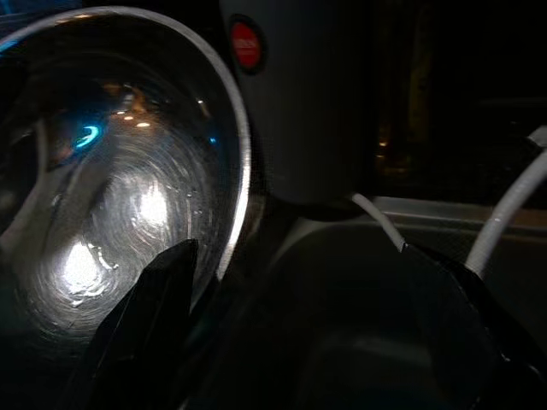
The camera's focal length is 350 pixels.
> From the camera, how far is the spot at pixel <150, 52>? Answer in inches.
5.4 inches from the camera.
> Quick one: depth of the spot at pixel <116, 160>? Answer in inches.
It's roughly 5.9 inches from the lens.
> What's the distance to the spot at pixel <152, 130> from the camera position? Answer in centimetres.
Close to 15.4 centimetres.
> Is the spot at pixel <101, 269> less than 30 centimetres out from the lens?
Yes
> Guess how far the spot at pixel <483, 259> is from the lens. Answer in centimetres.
23.3 centimetres, roughly.
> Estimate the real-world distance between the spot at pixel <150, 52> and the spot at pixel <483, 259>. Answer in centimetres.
They're about 23.7 centimetres apart.
